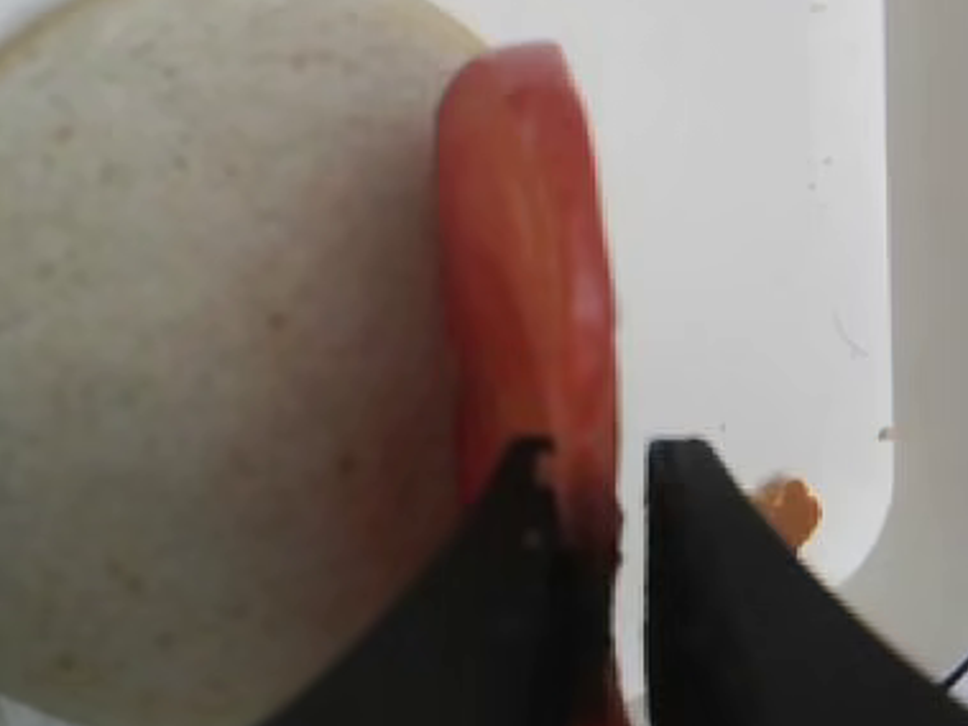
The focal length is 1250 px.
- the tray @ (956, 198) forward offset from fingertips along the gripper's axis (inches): 4.0
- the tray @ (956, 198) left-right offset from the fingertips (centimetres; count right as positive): 6.1
